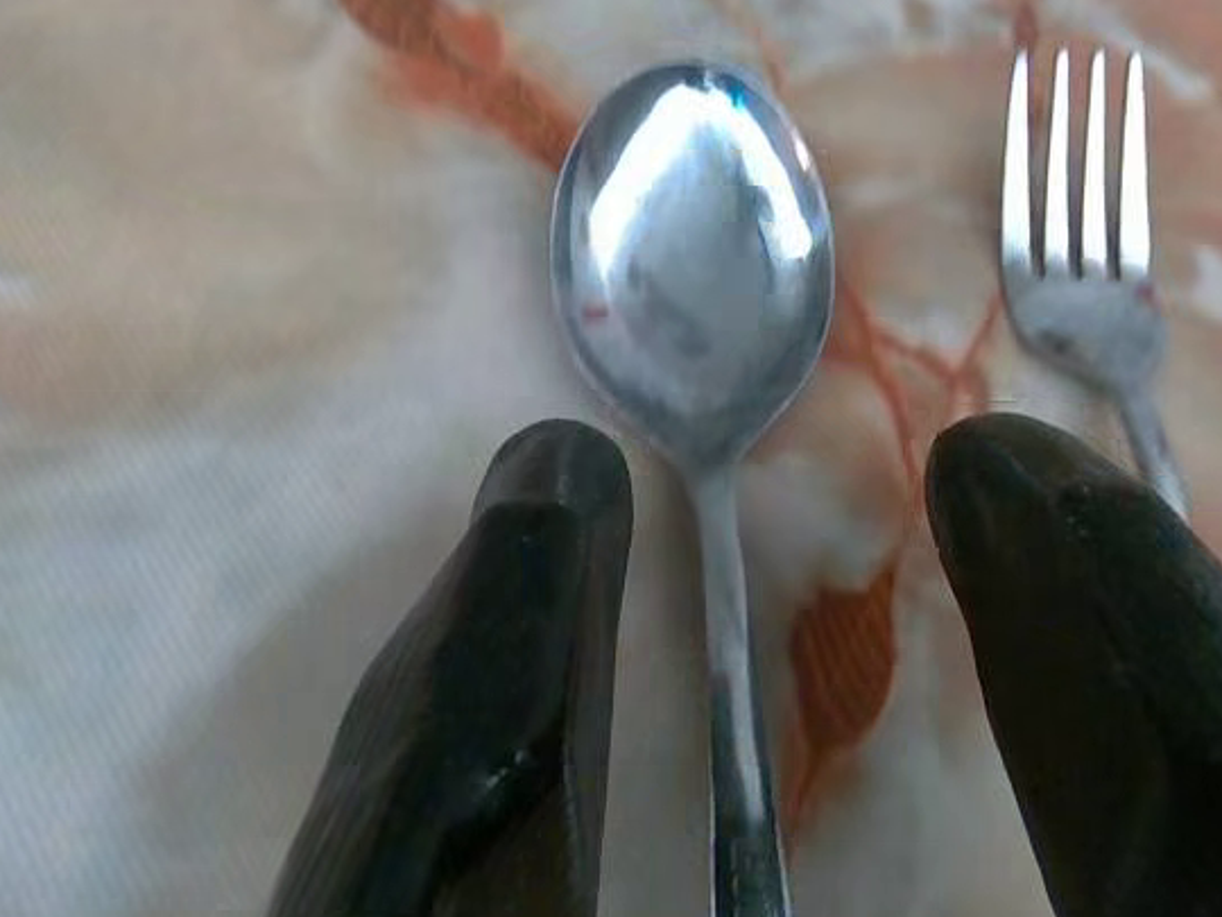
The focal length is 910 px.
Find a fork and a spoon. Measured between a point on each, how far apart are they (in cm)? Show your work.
Fork: pixel (1085, 313), depth ≈ 13.9 cm
Spoon: pixel (691, 263), depth ≈ 12.2 cm
Gap in the image plane ≈ 6.2 cm
Depth gap = 13.9 − 12.2 = 1.7 cm
Straight-line distance = √(gap in the image plane² + depth gap²) = √(6.2² + 1.7²) = 6.4 cm
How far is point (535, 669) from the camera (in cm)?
6.0
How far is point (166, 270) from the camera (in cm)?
13.2
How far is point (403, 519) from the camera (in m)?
0.12
